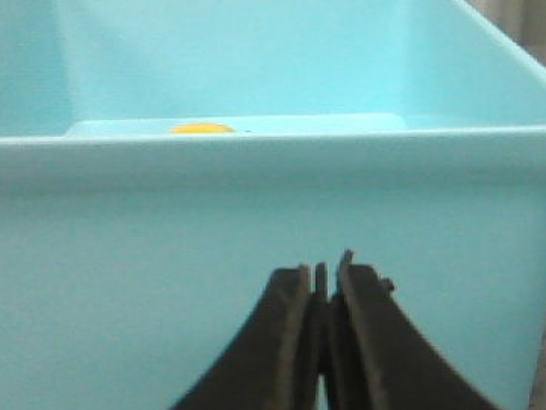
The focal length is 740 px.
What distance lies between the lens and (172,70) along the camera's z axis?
0.493m

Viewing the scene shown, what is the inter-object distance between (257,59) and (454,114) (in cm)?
18.6

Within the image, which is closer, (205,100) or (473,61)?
(473,61)

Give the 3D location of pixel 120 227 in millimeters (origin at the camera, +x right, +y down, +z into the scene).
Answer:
(-39, 5, 194)

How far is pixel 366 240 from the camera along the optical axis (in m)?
0.195

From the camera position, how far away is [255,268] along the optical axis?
7.87 inches

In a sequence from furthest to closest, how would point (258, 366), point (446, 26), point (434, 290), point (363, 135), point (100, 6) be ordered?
point (100, 6), point (446, 26), point (434, 290), point (363, 135), point (258, 366)

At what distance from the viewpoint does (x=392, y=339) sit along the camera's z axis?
94 mm

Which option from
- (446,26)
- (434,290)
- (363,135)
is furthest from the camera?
(446,26)

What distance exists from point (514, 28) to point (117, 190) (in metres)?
0.601

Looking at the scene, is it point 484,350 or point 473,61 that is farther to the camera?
point 473,61

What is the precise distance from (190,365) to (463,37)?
194mm

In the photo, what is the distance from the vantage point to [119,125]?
499 millimetres

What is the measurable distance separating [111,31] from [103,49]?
0.013 meters

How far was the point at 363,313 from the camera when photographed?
0.103m

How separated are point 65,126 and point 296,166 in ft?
1.118

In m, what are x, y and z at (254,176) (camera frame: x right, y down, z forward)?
(-0.005, -0.007, 0.186)

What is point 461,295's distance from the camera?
7.98 inches

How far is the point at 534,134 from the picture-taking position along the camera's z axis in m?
0.176

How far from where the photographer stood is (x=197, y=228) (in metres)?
0.194

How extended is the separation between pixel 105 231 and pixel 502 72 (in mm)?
150

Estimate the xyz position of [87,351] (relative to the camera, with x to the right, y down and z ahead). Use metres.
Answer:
(-0.051, 0.040, 0.215)

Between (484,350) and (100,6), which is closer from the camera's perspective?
(484,350)
